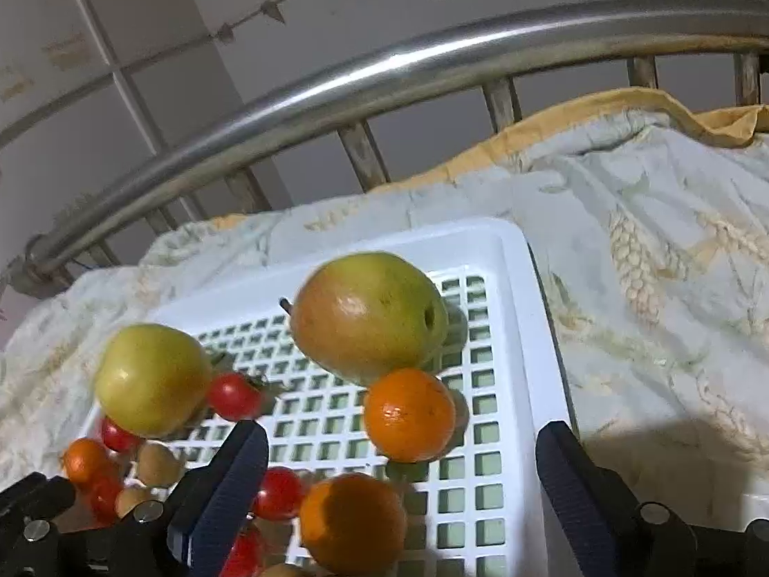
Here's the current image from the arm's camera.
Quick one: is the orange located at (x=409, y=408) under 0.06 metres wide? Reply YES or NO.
YES.

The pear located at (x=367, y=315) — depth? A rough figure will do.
The depth is 0.18 metres.

